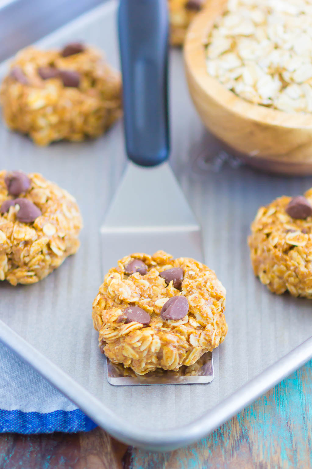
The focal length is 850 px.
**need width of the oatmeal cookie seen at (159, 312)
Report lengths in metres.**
0.060

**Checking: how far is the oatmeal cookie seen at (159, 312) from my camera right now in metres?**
0.385

